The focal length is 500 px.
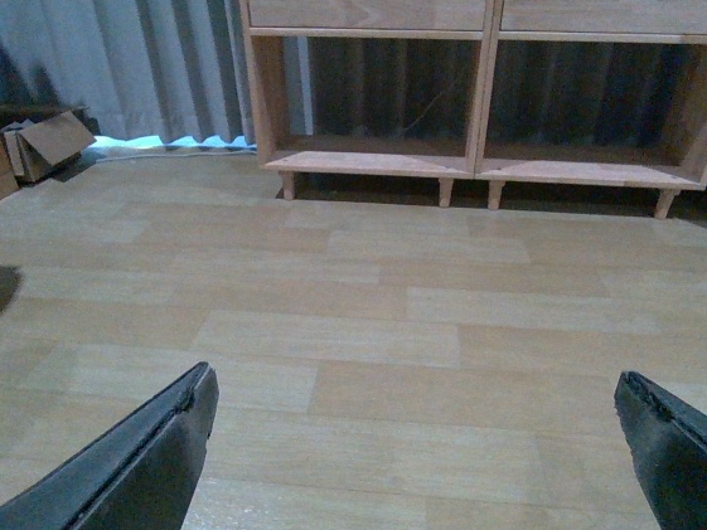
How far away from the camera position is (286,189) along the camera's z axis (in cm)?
145.6

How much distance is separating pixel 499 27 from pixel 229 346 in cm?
90.4

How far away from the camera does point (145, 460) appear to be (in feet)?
0.247

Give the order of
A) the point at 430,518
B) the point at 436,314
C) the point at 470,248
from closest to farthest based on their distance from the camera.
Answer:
the point at 430,518 < the point at 436,314 < the point at 470,248

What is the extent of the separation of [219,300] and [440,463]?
0.560 meters

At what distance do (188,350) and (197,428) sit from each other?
862mm

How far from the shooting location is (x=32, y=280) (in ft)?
3.638

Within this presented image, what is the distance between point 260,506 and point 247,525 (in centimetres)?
2.8

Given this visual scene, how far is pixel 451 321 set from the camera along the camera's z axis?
959 mm

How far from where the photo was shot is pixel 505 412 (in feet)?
2.507

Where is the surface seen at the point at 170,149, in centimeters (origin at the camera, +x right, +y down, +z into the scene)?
(-66.9, -42.4, 187.4)

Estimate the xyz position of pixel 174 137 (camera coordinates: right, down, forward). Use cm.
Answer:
(-62.5, -44.4, 178.7)

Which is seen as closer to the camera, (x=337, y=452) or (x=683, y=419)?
(x=683, y=419)

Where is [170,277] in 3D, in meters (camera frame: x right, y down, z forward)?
(-0.397, 0.028, 1.106)

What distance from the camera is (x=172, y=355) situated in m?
0.889

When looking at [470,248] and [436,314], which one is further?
[470,248]

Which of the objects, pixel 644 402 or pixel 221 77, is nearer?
pixel 644 402

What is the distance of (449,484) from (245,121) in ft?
4.647

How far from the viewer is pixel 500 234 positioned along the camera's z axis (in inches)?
49.81

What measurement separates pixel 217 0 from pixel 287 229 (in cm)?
78.1

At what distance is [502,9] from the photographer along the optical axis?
1.111m

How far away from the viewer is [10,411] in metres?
0.780

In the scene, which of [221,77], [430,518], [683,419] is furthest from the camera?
[221,77]
